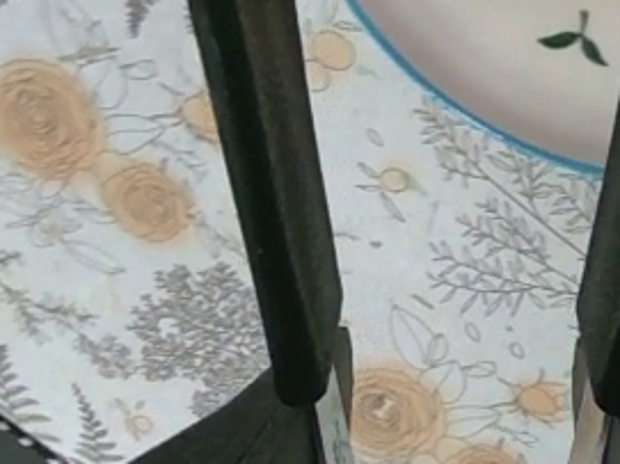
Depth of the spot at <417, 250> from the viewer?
30.8 cm
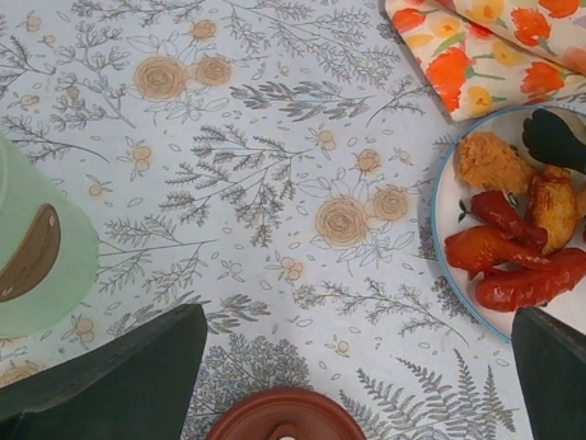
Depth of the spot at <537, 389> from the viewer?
12.1 cm
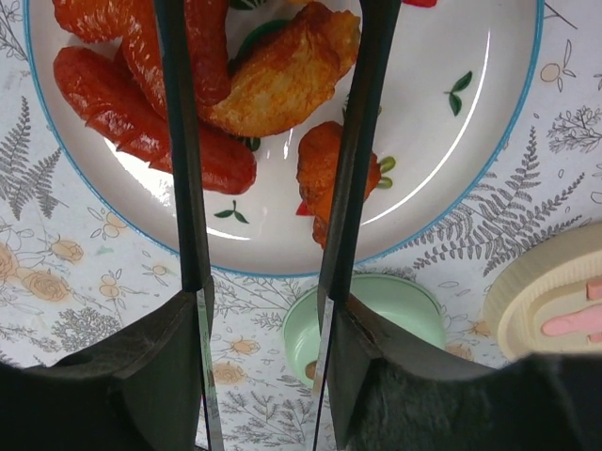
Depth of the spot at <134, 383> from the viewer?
5.8 cm
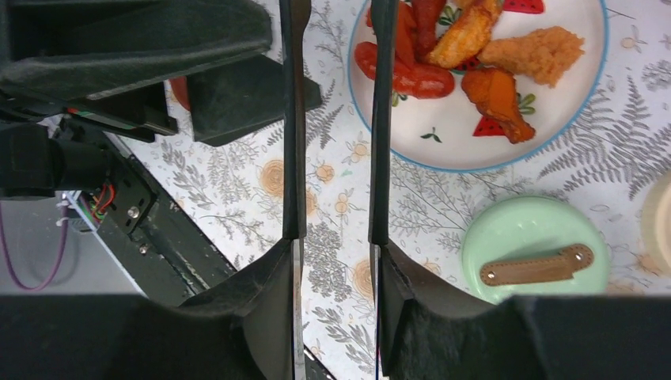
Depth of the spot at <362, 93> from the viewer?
32.3 cm
